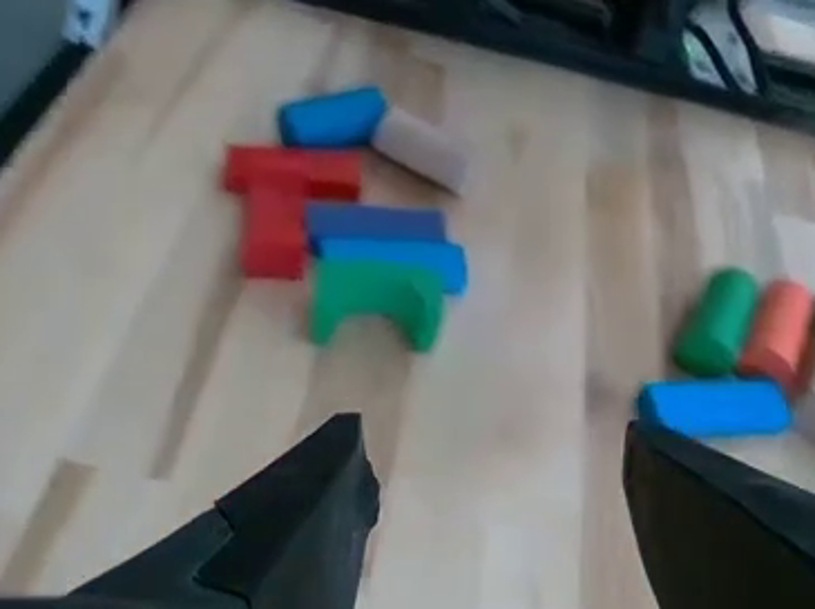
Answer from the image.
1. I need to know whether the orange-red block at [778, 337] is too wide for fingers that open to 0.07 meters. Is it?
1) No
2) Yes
1
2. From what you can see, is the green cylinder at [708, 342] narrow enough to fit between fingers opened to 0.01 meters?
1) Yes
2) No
2
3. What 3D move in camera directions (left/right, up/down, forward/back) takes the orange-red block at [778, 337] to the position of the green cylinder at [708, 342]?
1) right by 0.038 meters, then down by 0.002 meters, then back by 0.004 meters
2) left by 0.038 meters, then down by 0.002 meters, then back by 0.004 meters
2
